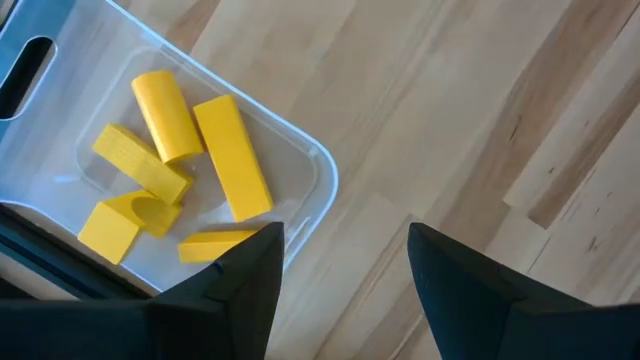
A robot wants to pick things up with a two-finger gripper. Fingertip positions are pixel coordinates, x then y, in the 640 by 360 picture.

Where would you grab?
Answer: [[147, 131], [206, 108]]

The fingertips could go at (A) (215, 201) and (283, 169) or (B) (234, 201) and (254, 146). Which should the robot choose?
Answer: A

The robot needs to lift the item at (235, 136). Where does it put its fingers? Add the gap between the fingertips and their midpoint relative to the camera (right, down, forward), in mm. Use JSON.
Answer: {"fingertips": [[216, 182], [272, 165]], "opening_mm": 46, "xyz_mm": [-60, -7, 252]}

